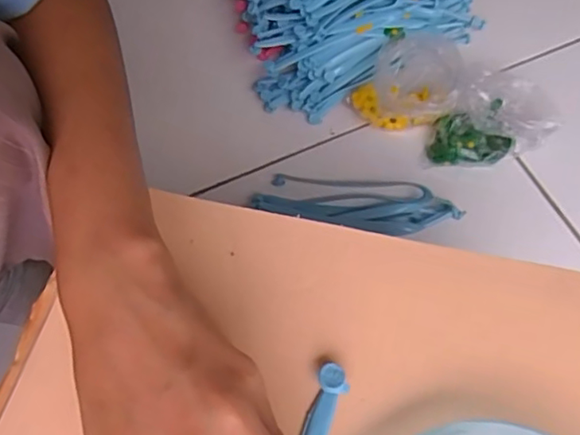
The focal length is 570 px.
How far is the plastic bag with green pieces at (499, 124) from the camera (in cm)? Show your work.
Opposite edges: (431, 125), (557, 125)
Actual size ≈ 13.3 cm
Apparent size = 557 − 431 = 126 px
Distance = focal length × actual size / apparent size = 570 × 13.3 / 126 = 60.2 cm
